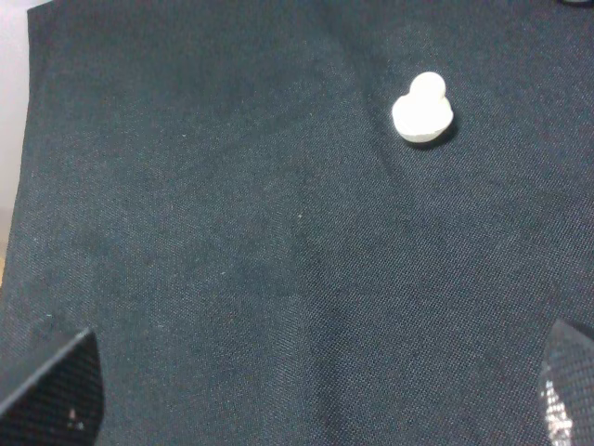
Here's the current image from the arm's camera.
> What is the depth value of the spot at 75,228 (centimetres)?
44.8 centimetres
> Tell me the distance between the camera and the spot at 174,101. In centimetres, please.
51.2 centimetres
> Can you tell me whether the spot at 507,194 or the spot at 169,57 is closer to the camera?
The spot at 507,194
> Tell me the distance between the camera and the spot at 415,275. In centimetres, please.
39.0 centimetres
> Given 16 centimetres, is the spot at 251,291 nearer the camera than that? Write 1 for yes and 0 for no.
0
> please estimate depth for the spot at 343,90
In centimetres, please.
49.3 centimetres
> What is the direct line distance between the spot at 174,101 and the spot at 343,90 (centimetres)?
15.3 centimetres
